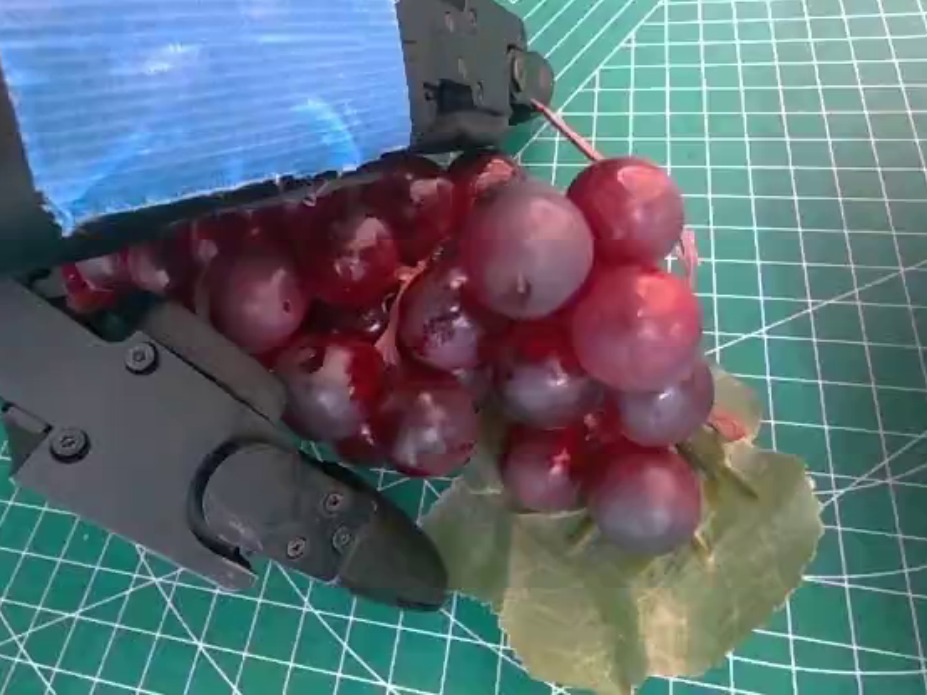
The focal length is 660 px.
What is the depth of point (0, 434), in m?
0.16
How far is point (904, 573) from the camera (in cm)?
10.9
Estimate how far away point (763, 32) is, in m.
0.19
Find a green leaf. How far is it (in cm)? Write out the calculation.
Location: (599, 618)
Edges: (453, 578), (813, 550)
Size in the image = sqrt((813 - 453)**2 + (578 - 550)**2) = 361 px
True size ~ 5.7 cm
Distance from the camera = focal length * true size / size in the image = 660 * 5.7 / 361 = 10.4 cm
